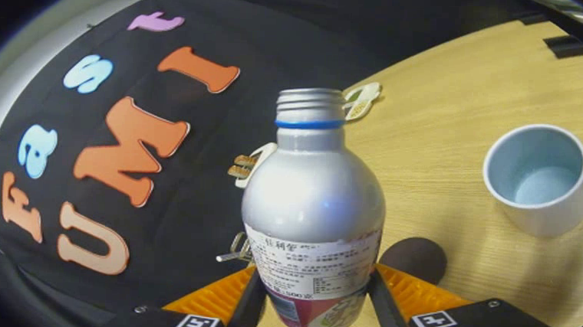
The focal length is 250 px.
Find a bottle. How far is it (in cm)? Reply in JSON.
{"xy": [313, 208], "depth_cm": 8.4}
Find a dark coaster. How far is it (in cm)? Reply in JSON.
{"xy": [415, 256], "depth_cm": 23.0}
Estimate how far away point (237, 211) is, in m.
0.695
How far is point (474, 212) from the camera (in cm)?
19.8
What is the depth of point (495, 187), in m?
0.144
